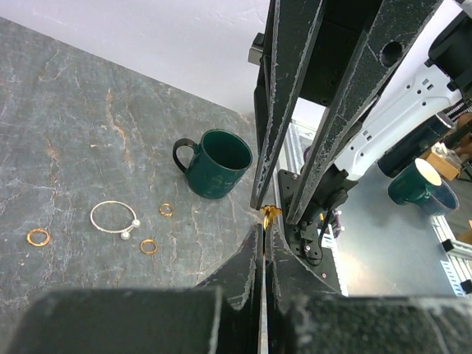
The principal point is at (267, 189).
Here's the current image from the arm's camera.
What translation vector, in centimeters, points from the camera to the dark green mug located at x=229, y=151? Axes: x right, y down, z forward.
[-6.6, -6.4, 55.0]
